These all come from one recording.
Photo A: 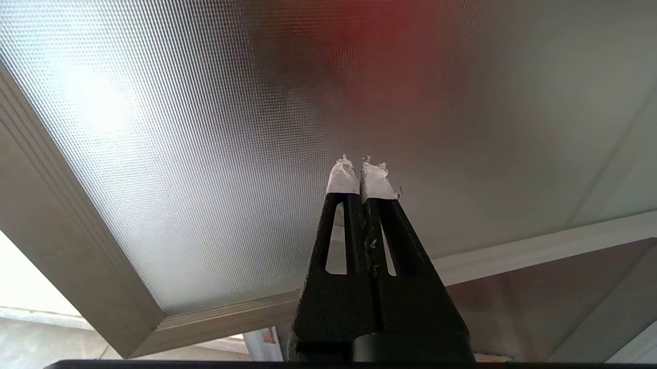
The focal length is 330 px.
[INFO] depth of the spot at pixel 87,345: 1170 millimetres.
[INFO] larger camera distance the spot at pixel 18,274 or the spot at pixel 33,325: The spot at pixel 33,325.
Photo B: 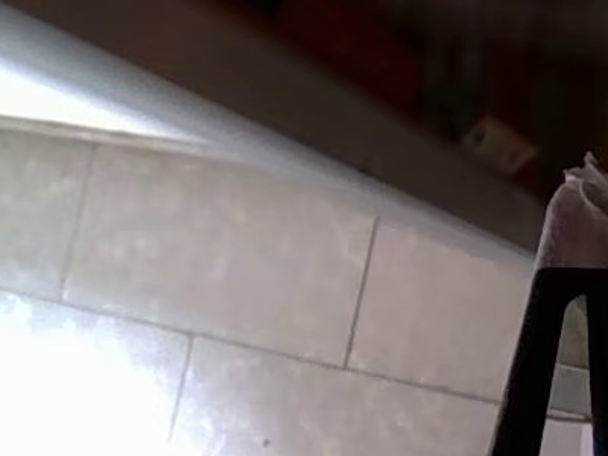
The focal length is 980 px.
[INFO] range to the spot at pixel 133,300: 1804 millimetres.
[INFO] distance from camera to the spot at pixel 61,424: 1847 millimetres.
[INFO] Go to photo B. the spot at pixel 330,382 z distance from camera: 1555 millimetres.
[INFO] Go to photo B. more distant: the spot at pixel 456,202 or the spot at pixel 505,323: The spot at pixel 505,323.
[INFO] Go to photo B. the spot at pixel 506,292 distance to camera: 1410 millimetres.
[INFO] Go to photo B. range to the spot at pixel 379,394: 1505 millimetres.
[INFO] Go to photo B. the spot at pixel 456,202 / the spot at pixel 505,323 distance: 1156 millimetres.
